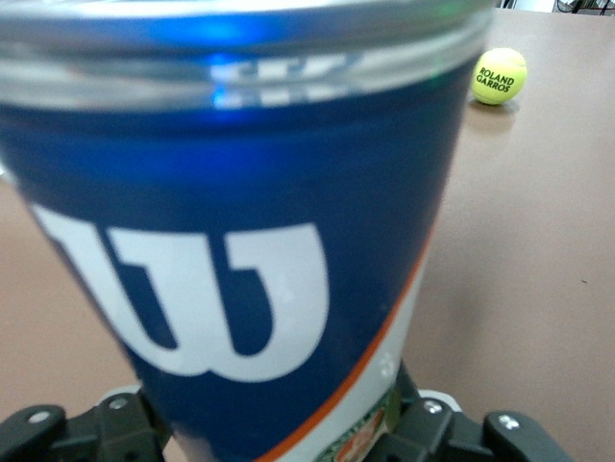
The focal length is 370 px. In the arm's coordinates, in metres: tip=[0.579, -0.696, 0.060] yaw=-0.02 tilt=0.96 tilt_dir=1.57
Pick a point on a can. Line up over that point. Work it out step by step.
Can: at (241, 289)
Going straight down, the gripper lands at: (287, 376)
Offset right in the picture ≈ -0.001 m
Offset up in the picture ≈ -0.029 m (measured in the arm's xy plane; from this camera angle, the point appears above the landing spot)
Picture right, in the arm's axes = (cos(yaw), sin(yaw)) = (cos(-0.02), sin(-0.02)) = (1.000, -0.020)
Picture up, in the arm's axes = (-sin(yaw), cos(yaw)) = (0.020, 1.000)
Move = offset right × picture right + offset up × picture up = -0.001 × (1.000, -0.020) + (-0.029) × (0.020, 1.000) = (-0.002, -0.029) m
Goal = tip + move = (0.579, -0.696) + (-0.002, -0.029) = (0.577, -0.725) m
Length of the move = √((-0.002)² + (-0.029)²) = 0.029 m
Already lined up (within 0.02 m)? 0.029 ≥ 0.02, so no
